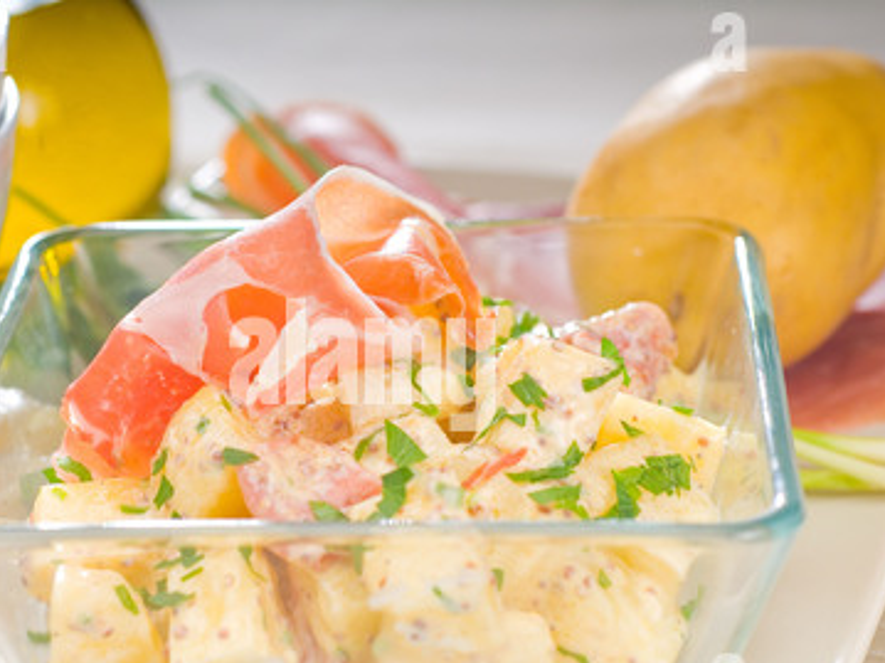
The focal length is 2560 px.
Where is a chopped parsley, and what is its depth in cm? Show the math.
Location: (652, 481)
Edges: (607, 513), (689, 464)
Size in pixels = √((689 - 607)² + (513 - 464)²) = 96 px
Actual size ≈ 1.6 cm
Distance from the camera = focal length · actual size / size in pixels = 2560 · 1.6 / 96 = 42.7 cm
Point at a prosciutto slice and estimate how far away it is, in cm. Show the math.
Location: (269, 316)
Edges: (67, 425), (442, 223)
Size in pixels = √((442 - 67)² + (425 - 223)²) = 426 px
Actual size ≈ 7.5 cm
Distance from the camera = focal length · actual size / size in pixels = 2560 · 7.5 / 426 = 45.1 cm
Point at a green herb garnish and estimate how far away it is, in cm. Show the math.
Location: (550, 469)
Edges: (513, 481), (583, 454)
Size in pixels = √((583 - 513)² + (481 - 454)²) = 75 px
Actual size ≈ 1.2 cm
Distance from the camera = focal length · actual size / size in pixels = 2560 · 1.2 / 75 = 41.0 cm
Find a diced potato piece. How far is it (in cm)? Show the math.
Location: (595, 610)
Edges: (499, 543), (674, 661)
Size in pixels = √((674 - 499)² + (661 - 543)²) = 211 px
Actual size ≈ 3.4 cm
Distance from the camera = focal length · actual size / size in pixels = 2560 · 3.4 / 211 = 41.3 cm
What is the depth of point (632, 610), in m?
0.407
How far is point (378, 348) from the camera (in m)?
0.441
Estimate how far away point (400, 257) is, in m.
0.457
